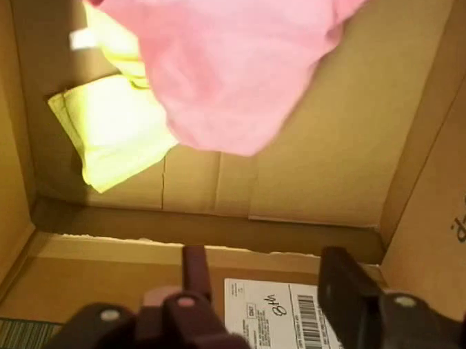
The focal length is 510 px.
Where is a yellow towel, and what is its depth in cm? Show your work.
Location: (107, 111)
Endpoints: (94, 81), (137, 173)
Apparent size = √((137 − 94)² + (173 − 81)²) = 102 px
Real size ≈ 12.1 cm
Distance = focal length × real size ÷ apparent size = 510 × 12.1 ÷ 102 = 60.5 cm
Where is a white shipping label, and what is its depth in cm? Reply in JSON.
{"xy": [273, 313], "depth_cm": 53.1}
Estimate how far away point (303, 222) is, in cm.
67.3
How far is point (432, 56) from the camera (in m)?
0.532
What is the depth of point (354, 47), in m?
0.537
